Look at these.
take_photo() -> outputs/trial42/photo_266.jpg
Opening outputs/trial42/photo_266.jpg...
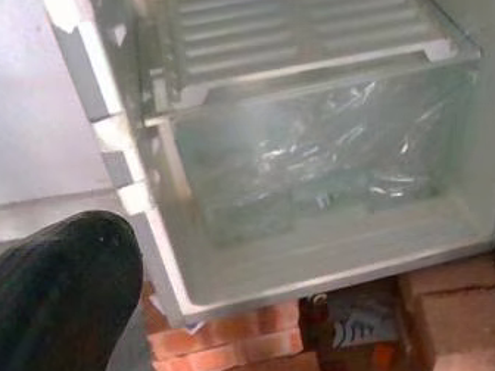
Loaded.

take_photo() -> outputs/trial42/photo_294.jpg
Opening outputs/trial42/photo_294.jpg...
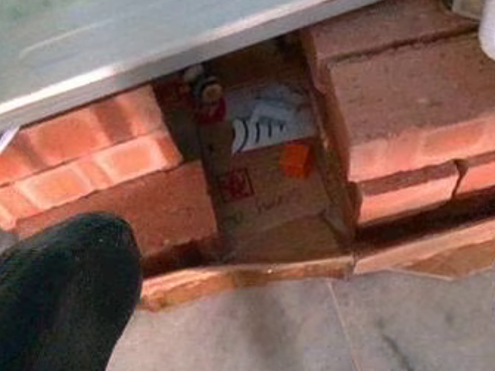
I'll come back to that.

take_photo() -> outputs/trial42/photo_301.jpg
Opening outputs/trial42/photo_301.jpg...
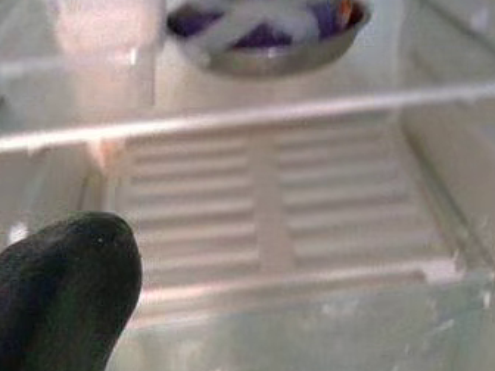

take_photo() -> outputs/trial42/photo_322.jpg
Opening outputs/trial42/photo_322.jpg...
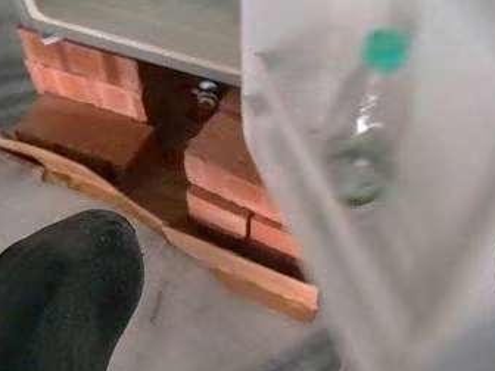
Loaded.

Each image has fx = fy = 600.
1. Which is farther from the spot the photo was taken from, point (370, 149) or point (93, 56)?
Of point (370, 149) and point (93, 56), the more distant from the viewpoint is point (93, 56).
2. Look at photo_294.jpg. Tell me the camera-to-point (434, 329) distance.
From where the picture was taken, point (434, 329) is about 56 cm away.
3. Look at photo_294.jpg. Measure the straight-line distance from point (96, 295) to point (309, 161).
The Euclidean distance from point (96, 295) to point (309, 161) measures 58 cm.
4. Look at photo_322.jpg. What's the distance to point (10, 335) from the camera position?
Along the camera's viewing axis, point (10, 335) is 6 cm out.
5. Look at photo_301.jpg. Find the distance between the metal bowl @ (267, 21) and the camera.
Looking through the camera, the metal bowl @ (267, 21) is about 45 cm away.
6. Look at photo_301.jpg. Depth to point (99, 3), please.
Seen from the camera, point (99, 3) lies at a depth of 55 cm.
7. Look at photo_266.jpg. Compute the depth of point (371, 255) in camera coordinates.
Point (371, 255) sits 72 cm from the camera.
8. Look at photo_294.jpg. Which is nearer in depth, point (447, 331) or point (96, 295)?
In the comparison between point (447, 331) and point (96, 295), the closer to the camera is point (96, 295).
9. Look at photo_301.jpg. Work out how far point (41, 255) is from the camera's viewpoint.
From where the picture was taken, point (41, 255) is about 8 cm away.
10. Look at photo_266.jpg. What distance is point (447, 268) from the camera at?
The camera sees point (447, 268) at a depth of 74 cm.
